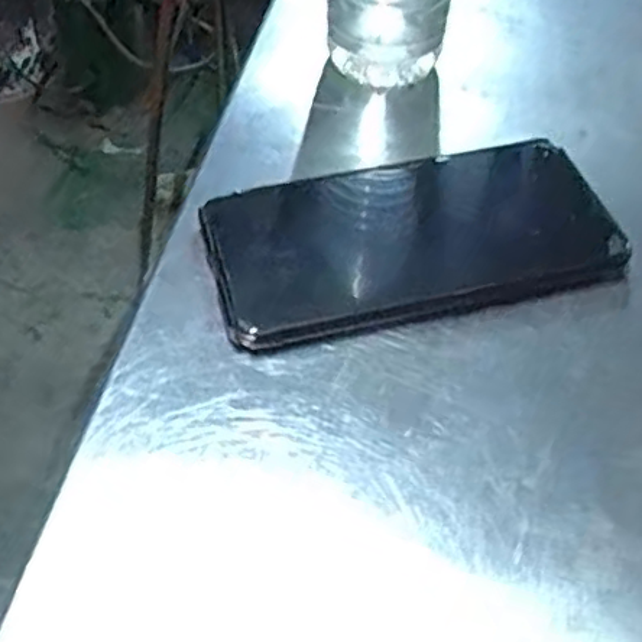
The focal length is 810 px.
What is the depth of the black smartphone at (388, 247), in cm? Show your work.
Opposite edges: (213, 278), (602, 202)
Actual span across the view ≈ 16.3 cm
Span in pixels = √((602 − 213)² + (278 − 202)²) = 396 px
Depth = focal length × actual span ÷ span in pixels = 810 × 16.3 ÷ 396 = 33.3 cm
